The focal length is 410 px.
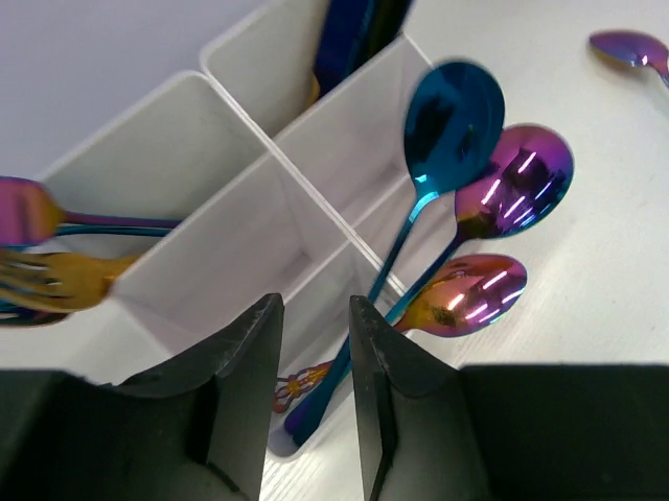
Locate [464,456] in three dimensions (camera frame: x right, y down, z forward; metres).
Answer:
(0.013, 0.020, 0.040)

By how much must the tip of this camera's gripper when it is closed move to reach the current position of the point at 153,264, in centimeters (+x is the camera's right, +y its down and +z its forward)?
(-7.0, -1.4, 2.5)

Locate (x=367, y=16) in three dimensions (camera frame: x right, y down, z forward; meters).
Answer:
(0.018, -0.119, 0.199)

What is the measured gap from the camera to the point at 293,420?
19.4 cm

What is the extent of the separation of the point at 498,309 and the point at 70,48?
0.34 m

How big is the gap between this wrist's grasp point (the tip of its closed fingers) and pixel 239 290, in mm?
102

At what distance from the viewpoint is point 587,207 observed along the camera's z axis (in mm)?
285

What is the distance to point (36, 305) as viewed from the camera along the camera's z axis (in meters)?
0.14

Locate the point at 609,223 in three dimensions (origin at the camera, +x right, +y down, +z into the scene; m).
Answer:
(0.193, -0.023, 0.279)

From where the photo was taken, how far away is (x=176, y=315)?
0.21 m

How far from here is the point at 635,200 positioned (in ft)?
0.93

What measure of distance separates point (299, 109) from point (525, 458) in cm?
24.8

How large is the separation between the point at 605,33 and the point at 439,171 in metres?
0.29

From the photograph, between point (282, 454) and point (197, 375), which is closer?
point (197, 375)

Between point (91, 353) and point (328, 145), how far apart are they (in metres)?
0.21

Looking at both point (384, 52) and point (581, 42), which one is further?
point (581, 42)

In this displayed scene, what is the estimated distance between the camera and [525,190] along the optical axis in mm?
161

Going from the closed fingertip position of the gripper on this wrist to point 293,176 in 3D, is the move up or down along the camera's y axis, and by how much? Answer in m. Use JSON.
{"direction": "up", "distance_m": 0.053}

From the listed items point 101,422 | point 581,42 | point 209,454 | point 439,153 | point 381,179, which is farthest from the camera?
point 581,42

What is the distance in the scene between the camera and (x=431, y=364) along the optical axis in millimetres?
83

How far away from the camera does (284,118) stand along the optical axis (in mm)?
248

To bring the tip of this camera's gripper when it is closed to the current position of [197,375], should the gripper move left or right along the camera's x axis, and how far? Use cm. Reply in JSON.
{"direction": "left", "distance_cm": 1.9}

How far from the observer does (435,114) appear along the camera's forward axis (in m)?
0.16

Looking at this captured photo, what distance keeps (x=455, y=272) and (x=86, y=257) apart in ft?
0.50

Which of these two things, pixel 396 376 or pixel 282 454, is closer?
pixel 396 376

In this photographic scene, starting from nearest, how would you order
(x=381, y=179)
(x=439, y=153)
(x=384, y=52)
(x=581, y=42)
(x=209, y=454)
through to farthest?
(x=209, y=454), (x=439, y=153), (x=384, y=52), (x=381, y=179), (x=581, y=42)

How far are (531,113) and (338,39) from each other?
19.1cm
